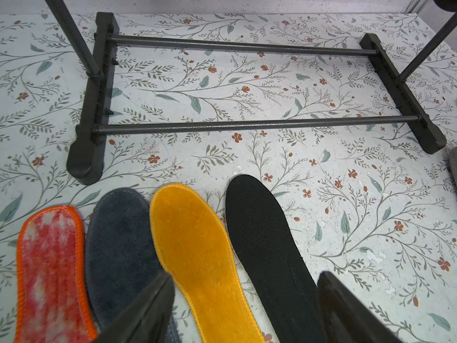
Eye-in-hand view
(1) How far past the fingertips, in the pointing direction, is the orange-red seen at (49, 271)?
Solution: ~7.1 centimeters
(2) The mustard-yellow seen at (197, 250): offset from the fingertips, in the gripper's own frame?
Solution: left 6.2 centimeters; down 8.9 centimeters; forward 10.1 centimeters
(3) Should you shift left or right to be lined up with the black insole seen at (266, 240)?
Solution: right
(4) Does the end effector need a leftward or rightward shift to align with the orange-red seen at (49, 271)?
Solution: left
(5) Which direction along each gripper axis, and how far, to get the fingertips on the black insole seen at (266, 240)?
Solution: right 1.9 centimeters; down 9.4 centimeters; forward 11.8 centimeters
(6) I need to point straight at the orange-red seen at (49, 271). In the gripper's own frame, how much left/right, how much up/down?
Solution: left 20.6 centimeters; down 8.6 centimeters
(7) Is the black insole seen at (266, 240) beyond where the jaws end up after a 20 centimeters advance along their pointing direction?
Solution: no
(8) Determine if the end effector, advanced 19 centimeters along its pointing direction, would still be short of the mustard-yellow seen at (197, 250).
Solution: no
